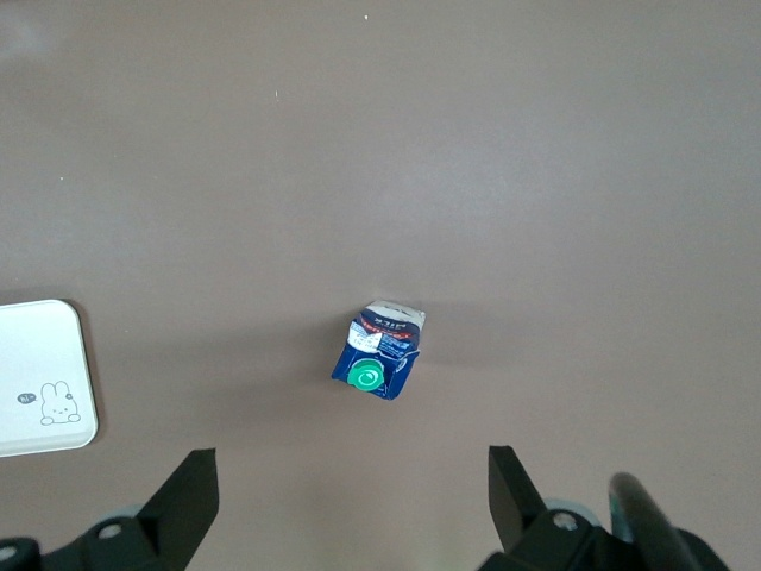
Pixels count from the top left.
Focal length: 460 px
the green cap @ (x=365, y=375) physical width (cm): 3.4
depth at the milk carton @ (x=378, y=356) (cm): 44.9
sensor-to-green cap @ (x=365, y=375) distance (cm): 44.8
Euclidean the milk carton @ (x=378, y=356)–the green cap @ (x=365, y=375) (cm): 2.2
